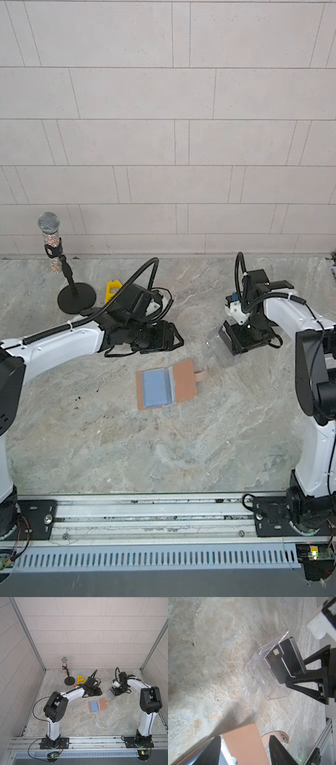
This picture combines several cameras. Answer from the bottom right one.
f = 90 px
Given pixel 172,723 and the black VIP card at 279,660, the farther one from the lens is the black VIP card at 279,660.
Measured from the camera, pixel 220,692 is 15.8 centimetres away.
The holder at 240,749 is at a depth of 16.0 centimetres.
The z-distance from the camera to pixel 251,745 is 16.0 centimetres.
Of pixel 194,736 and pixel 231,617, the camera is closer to pixel 194,736.
